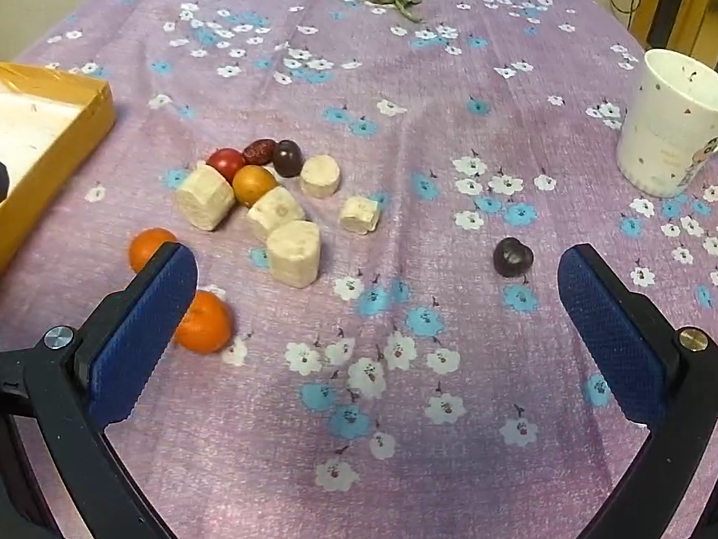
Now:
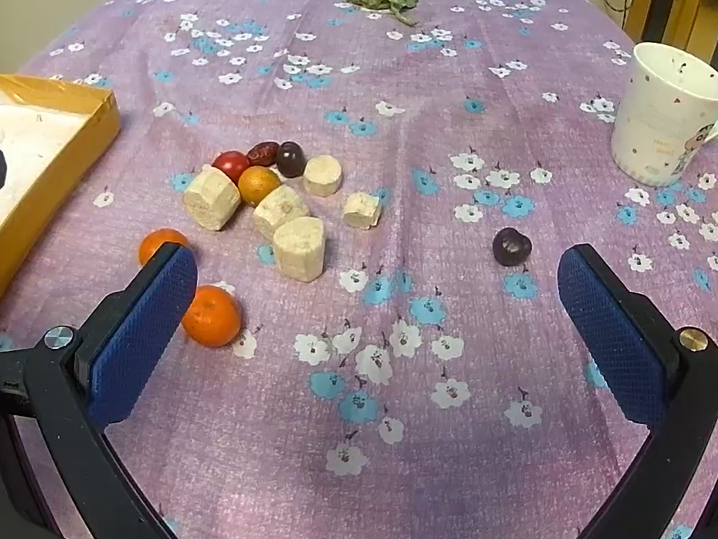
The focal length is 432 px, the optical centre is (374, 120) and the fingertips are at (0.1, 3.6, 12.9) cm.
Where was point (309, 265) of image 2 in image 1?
[303, 271]
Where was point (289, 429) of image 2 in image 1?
[278, 441]
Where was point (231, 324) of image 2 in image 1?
[221, 330]
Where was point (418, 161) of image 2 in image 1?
[419, 164]
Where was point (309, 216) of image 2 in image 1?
[304, 220]
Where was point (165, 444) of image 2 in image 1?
[152, 452]
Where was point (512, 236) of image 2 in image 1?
[513, 247]
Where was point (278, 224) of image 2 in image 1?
[272, 228]
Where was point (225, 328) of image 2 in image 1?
[215, 334]
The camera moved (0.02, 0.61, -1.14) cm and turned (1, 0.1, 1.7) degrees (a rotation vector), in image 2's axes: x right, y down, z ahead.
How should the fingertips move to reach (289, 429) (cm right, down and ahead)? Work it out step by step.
Match in image 1: (278, 441)
Lens distortion: too large to triangulate
Depth by eye ≈ 17.5 cm
Right of the camera ≈ -4.3 cm
Down from the camera ≈ 15.6 cm
Offset = (right, down, depth) − fingertips = (-4.3, 15.6, 17.5) − (0.1, 3.6, 12.9) = (-4.4, 12.0, 4.6) cm
Between the fingers? no
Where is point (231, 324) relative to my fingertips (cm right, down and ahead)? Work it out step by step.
Match in image 1: (221, 330)
Lens distortion: too large to triangulate
Depth by eye ≈ 20.7 cm
Right of the camera ≈ -7.8 cm
Down from the camera ≈ 11.1 cm
Offset = (right, down, depth) − fingertips = (-7.8, 11.1, 20.7) − (0.1, 3.6, 12.9) = (-7.9, 7.5, 7.8) cm
Between the fingers? no
